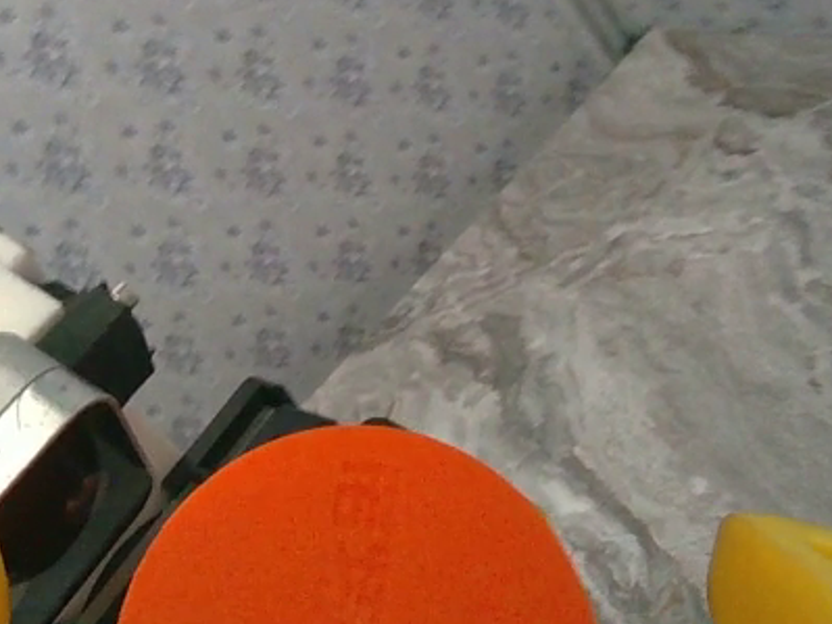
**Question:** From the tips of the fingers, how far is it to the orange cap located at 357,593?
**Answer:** 0.3 inches from the fingertips.

